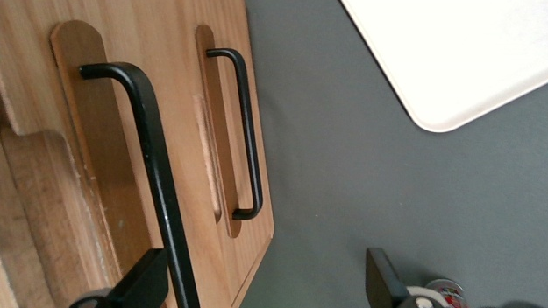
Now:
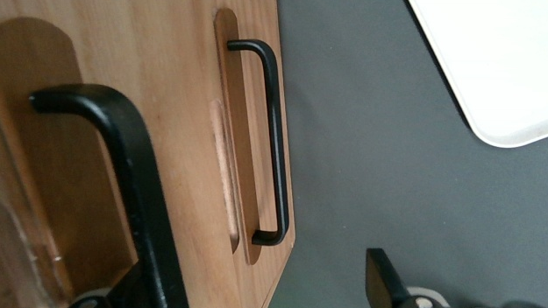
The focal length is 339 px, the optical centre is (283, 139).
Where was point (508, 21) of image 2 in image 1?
[430, 30]
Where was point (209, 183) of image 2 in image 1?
[194, 157]
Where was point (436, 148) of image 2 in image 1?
[386, 138]
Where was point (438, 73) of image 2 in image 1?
[382, 74]
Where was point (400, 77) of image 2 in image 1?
[351, 79]
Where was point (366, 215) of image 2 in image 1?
[334, 203]
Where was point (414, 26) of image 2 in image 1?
[359, 37]
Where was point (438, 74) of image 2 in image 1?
[382, 75]
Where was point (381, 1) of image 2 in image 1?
[331, 18]
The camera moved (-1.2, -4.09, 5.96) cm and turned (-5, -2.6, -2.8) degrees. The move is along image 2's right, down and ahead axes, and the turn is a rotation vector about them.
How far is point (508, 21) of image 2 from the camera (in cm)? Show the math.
Same point in image 1: (430, 30)
Lens distortion: small
With the camera's turn undone = (430, 30) rotated by (5, 2.6, 2.8) degrees = (460, 2)
Shift in x = 460 - 508 = -48 px
Pixels from centre = 460 - 283 = 177 px
Depth = (focal length * move right - pixels from centre * move ahead) / shift = (339 * (-1.2) - 177 * 5.96) / (-48) = (-406.8 - 1054.92) / (-48) = -1461.72 / (-48) = 30.5 cm
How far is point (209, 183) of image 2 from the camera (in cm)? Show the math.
Same point in image 1: (194, 157)
Lens distortion: small
With the camera's turn undone = (194, 157) rotated by (5, 2.6, 2.8) degrees = (210, 123)
Shift in y = 123 - 183 = -60 px
Pixels from centre = 123 - 139 = -16 px
Depth = (focal length * move down - pixels from centre * move ahead) / shift = (339 * (-4.09) - (-16) * 5.96) / (-60) = (-1386.51 - (-95.36)) / (-60) = -1291.15 / (-60) = 21.5 cm
